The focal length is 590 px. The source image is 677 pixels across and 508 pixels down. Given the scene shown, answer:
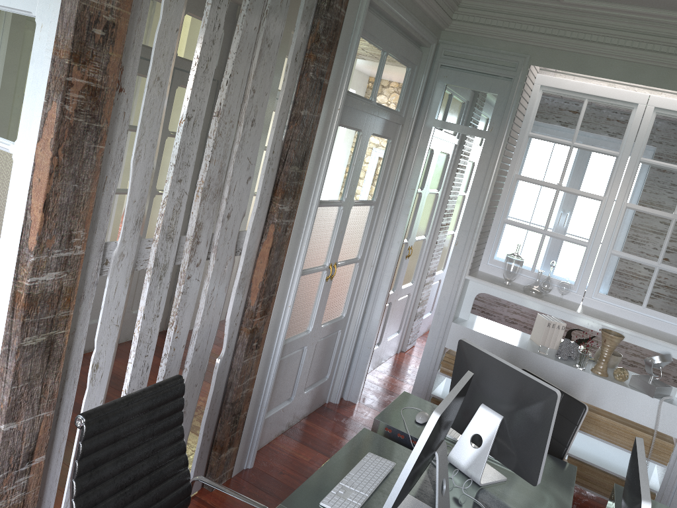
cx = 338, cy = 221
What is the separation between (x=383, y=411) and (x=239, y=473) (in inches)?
40.4

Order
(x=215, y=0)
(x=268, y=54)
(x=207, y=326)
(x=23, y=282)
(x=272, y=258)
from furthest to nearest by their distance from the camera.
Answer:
(x=272, y=258) → (x=207, y=326) → (x=268, y=54) → (x=215, y=0) → (x=23, y=282)

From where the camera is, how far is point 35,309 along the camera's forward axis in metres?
1.70

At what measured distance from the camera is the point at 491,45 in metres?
3.91

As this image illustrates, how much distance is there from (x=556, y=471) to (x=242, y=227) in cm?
339

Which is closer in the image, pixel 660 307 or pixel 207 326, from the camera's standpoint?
pixel 207 326

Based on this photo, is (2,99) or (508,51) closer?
(2,99)

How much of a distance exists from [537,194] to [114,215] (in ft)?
11.5

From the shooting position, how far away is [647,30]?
342 cm

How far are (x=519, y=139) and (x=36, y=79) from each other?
3176 millimetres

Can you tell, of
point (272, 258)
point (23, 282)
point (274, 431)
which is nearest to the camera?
point (23, 282)

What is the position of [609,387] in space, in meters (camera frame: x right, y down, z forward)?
(1.70, 1.05, 3.67)

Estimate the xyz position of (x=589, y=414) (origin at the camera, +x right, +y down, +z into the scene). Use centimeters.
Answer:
(160, 123, 373)

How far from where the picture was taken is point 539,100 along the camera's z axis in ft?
13.5

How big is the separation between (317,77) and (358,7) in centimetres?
46

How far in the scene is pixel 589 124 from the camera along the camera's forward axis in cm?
400

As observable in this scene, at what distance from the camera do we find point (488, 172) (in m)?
3.92

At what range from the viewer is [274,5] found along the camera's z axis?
2.36 metres

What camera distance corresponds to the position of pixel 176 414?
1963mm

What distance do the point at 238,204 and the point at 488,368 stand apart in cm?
125

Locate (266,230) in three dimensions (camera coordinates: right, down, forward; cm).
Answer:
(-35, 4, 282)

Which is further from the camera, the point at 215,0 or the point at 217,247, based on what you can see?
the point at 217,247

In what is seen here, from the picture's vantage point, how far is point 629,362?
7019mm
